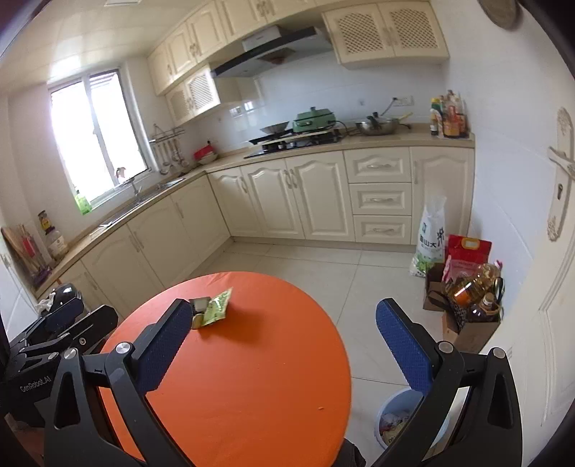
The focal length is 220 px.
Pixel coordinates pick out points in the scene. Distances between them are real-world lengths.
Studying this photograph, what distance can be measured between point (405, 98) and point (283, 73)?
42.27 inches

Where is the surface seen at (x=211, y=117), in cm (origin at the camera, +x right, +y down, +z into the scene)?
(-81.4, -137.8, 222.2)

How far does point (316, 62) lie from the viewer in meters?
1.427

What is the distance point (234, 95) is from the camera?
185.6cm

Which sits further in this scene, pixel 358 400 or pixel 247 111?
pixel 247 111

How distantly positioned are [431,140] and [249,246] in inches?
69.11

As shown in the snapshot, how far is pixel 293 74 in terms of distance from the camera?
157.8 cm

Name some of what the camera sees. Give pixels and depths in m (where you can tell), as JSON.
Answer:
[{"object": "green wrapper", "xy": [216, 308], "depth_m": 0.413}, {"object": "white door", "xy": [539, 287]}, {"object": "blue trash bin", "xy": [393, 418]}]

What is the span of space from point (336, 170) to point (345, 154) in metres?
0.132

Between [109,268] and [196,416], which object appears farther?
[109,268]

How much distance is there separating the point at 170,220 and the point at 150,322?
1344mm

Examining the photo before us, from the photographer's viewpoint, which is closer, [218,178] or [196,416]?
[196,416]

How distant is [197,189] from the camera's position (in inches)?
73.01

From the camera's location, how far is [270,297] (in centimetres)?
44.8

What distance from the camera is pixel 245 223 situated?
205.9 centimetres

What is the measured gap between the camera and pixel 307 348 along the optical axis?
12.72 inches

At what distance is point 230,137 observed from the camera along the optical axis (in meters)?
2.270

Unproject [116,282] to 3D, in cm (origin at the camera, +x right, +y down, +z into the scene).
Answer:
(-116.3, 32.7, 121.5)
